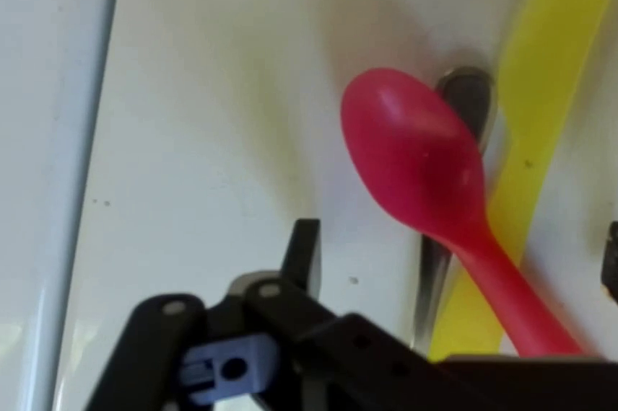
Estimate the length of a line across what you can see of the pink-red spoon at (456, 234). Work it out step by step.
True span ≈ 9.0 cm
Edges: (372, 69), (506, 332)
Span in pixels = √((506 − 372)² + (332 − 69)²) = 295 px
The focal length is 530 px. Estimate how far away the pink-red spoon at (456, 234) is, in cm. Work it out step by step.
Distance from the camera = focal length × true span / span in pixels = 530 × 9.0 / 295 = 16.2 cm
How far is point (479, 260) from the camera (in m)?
0.158
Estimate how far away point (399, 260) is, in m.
0.165
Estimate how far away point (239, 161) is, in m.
0.159
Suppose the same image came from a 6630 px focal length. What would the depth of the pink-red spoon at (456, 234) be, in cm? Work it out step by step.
Distance from the camera = focal length × true span / span in pixels = 6630 × 9.0 / 295 = 202.3 cm
